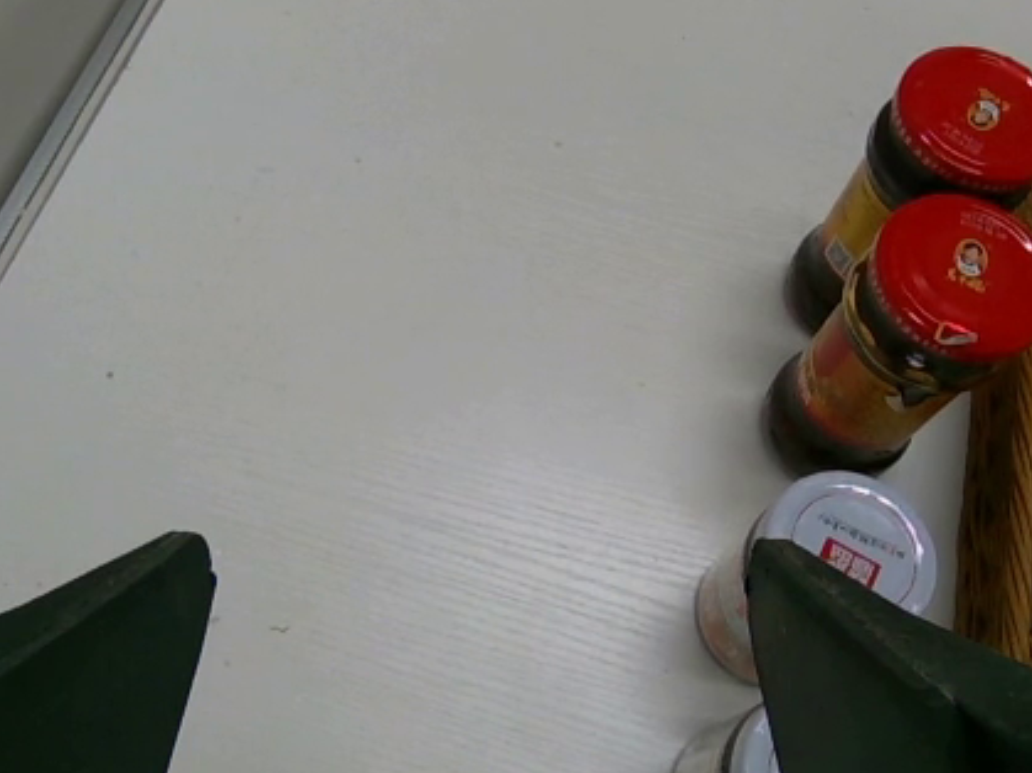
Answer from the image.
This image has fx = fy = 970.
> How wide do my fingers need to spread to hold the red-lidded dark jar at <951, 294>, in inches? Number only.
2.2
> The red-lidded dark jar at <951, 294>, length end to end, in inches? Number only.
5.5
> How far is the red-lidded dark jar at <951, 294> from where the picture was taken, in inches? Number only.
12.8
